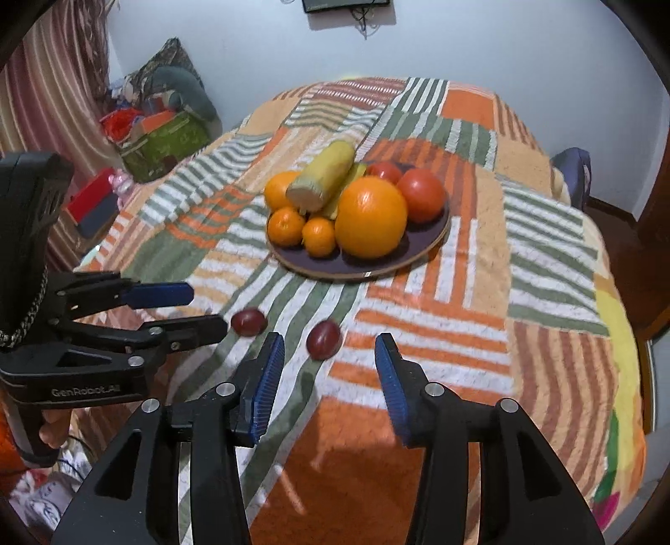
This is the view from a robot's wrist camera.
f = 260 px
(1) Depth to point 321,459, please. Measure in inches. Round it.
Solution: 5in
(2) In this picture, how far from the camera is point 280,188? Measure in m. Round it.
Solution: 0.25m
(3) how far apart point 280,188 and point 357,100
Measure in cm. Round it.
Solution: 36cm
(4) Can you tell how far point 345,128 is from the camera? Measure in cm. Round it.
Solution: 42cm
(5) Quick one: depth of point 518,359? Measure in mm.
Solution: 135mm
